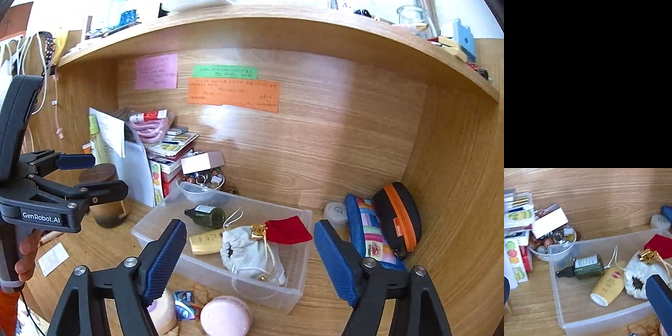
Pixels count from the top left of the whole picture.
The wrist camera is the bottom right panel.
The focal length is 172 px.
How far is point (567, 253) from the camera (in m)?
0.336
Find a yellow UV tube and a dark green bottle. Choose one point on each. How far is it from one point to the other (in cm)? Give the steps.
Yellow UV tube: pixel (607, 285), depth ≈ 29.1 cm
Dark green bottle: pixel (588, 270), depth ≈ 30.8 cm
Offset across the image ≈ 4.1 cm
Depth offset = 30.8 - 29.1 = 1.7 cm
Total distance = √(offset across the image² + depth offset²) = √(4.1² + 1.7²) = 4.4 cm
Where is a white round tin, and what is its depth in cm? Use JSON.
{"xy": [660, 222], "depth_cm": 45.8}
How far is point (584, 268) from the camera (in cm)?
30.9
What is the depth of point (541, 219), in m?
0.324
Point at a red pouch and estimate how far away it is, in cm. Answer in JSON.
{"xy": [663, 244], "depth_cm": 31.3}
